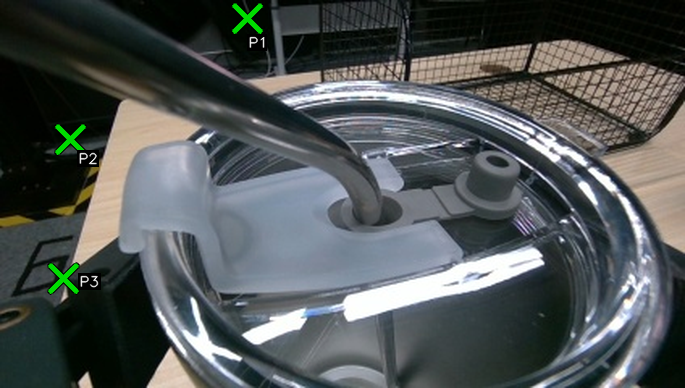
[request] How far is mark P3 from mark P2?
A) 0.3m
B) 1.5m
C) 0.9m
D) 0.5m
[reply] C) 0.9m
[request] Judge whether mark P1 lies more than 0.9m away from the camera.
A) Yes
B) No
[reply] A) Yes
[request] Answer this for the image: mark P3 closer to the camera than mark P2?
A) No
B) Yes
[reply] B) Yes
